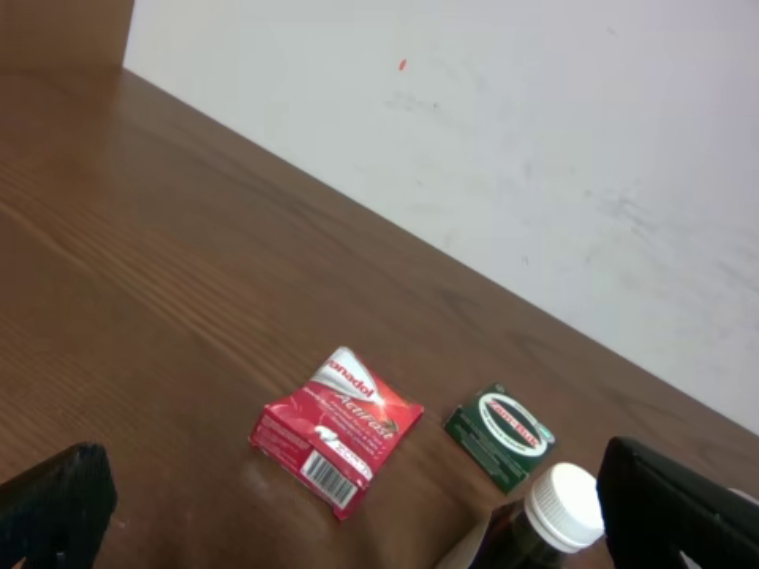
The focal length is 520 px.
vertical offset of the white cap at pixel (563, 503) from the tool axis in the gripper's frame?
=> down: 9.4 cm
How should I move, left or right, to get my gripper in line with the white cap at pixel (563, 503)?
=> right
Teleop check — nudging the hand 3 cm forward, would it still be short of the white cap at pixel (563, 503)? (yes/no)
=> yes
